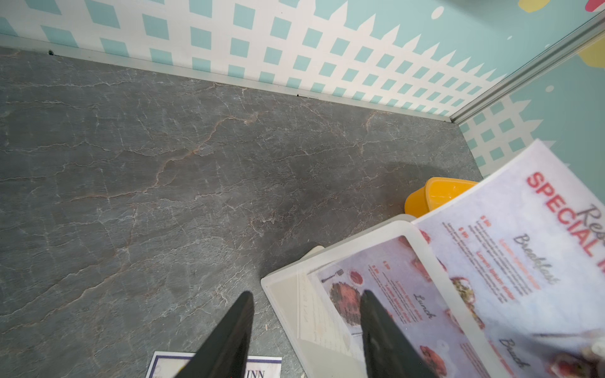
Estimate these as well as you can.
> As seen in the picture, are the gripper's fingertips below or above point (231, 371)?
above
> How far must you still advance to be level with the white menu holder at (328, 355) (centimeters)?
approx. 6.1 cm
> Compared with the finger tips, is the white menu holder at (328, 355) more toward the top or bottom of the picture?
bottom
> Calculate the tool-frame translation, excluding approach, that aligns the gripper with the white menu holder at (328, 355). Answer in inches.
right: 1.0 in; down: 6.6 in
